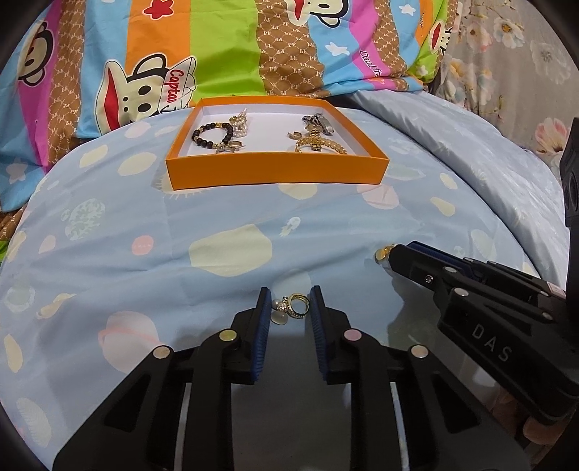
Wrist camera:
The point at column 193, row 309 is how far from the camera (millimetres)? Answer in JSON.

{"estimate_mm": 115}

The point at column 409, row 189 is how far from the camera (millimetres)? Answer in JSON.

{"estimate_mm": 222}

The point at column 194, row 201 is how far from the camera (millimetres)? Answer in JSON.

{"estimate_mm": 170}

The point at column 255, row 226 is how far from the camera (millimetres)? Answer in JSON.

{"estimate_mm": 156}

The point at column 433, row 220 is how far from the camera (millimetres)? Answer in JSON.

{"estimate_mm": 193}

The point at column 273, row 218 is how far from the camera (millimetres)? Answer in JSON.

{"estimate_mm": 165}

